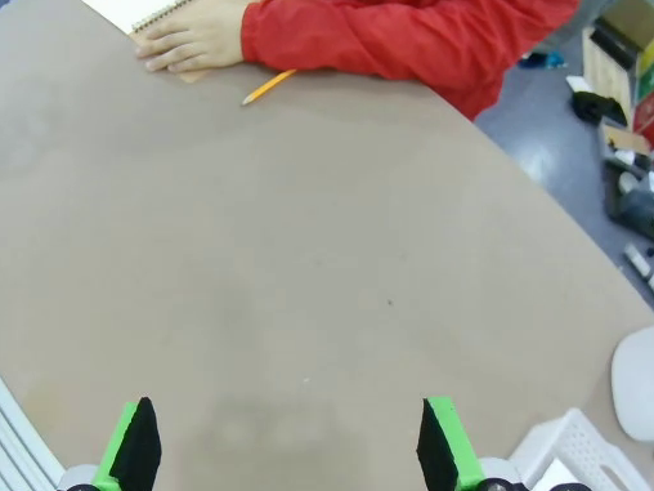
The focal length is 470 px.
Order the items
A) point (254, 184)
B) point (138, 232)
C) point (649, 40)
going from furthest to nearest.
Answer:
point (649, 40) > point (254, 184) > point (138, 232)

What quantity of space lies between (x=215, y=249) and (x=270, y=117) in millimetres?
173

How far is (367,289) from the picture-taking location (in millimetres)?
460

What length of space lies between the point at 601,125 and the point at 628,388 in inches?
69.82

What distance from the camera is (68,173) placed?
0.468 meters

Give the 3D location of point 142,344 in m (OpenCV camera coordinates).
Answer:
(-0.174, 0.092, 0.410)

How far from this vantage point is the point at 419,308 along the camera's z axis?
0.460 metres

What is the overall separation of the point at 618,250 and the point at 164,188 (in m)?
1.753

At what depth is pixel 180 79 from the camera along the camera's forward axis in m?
0.534

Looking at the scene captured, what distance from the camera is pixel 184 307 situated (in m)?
0.429

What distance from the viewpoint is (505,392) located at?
0.437 meters

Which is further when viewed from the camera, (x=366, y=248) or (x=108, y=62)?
(x=108, y=62)

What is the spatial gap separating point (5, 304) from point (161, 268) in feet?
0.584

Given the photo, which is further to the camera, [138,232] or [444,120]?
[444,120]

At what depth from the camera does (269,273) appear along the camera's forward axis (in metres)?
0.453

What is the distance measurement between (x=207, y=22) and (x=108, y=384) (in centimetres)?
44.0

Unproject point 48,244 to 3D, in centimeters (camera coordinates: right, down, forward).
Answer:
(-29.3, -0.6, 43.4)

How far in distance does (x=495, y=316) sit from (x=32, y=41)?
712 mm

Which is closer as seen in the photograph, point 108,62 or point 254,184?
point 254,184

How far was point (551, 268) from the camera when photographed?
50.0 centimetres

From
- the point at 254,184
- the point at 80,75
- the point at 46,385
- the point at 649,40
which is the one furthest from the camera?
the point at 649,40

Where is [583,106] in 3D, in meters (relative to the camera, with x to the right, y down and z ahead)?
(1.147, -0.633, 1.811)

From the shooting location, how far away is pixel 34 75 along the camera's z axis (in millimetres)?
517
